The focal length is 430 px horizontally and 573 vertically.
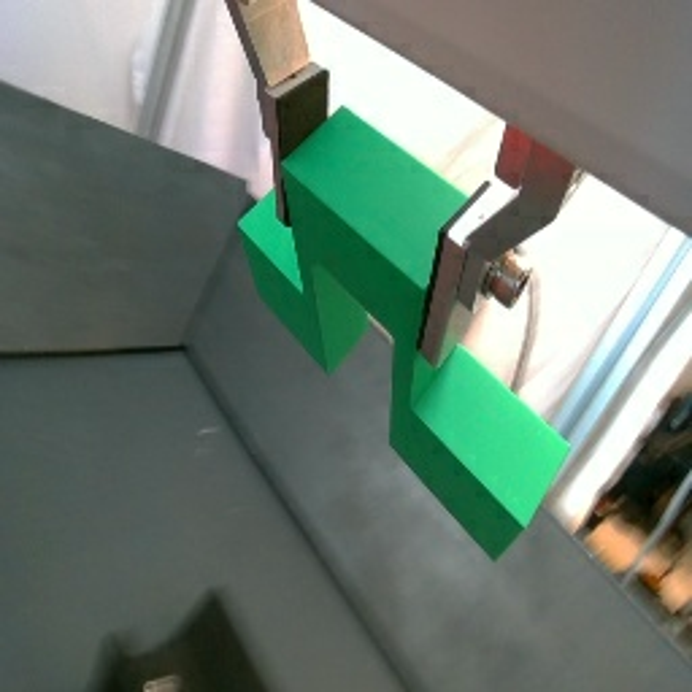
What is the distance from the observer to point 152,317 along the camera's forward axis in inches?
21.10

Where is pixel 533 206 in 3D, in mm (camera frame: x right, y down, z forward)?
(42, -23, 89)

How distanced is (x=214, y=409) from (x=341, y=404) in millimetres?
160

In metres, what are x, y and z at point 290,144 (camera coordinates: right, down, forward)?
(-0.016, -0.053, 0.145)

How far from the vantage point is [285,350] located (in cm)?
55.9

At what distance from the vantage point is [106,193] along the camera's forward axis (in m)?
0.493

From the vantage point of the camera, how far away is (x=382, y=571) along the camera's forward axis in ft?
1.438

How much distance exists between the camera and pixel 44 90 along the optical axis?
745 mm

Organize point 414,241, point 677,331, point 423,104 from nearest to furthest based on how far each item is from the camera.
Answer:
point 414,241 → point 677,331 → point 423,104

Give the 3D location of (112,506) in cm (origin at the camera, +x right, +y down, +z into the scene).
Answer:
(-19.7, 10.3, 36.6)

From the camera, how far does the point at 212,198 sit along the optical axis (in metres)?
0.622

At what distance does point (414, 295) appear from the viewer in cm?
12.3

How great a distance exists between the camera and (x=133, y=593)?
1.069ft

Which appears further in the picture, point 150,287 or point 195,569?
point 150,287

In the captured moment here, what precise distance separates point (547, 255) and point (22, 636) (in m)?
0.563

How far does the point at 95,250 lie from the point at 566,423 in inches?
22.19

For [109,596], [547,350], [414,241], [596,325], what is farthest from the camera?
[547,350]

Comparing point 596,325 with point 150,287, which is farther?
point 150,287

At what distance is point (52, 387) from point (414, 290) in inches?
16.84

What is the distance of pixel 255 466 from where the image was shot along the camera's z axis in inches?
19.61

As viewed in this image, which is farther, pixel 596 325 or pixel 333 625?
pixel 596 325

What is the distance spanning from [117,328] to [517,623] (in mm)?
495

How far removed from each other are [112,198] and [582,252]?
55.5 centimetres
